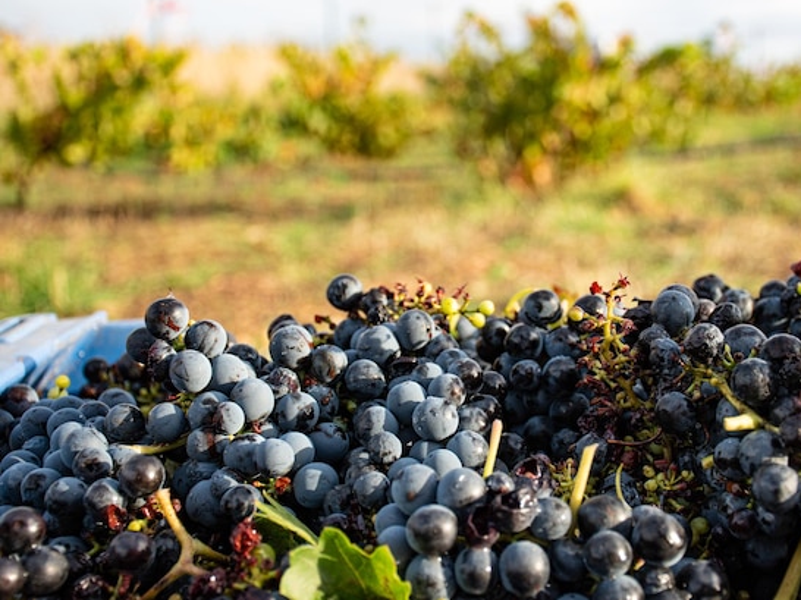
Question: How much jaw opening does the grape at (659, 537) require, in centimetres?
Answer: about 1.4 cm

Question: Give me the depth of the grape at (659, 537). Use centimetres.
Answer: about 29.8 cm

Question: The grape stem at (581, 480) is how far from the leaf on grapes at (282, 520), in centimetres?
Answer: about 7.4 cm

